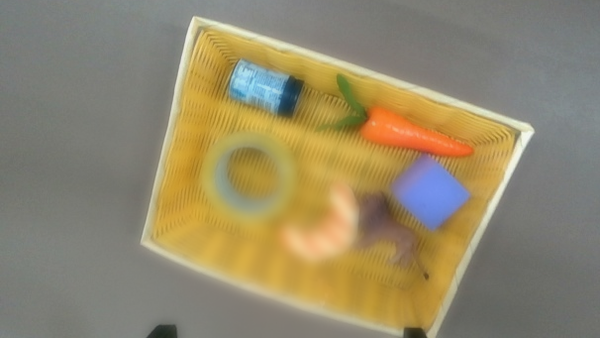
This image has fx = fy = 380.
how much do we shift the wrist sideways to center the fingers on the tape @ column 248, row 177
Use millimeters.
79 to the left
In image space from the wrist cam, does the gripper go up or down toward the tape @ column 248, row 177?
up
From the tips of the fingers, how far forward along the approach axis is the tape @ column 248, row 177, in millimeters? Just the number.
351
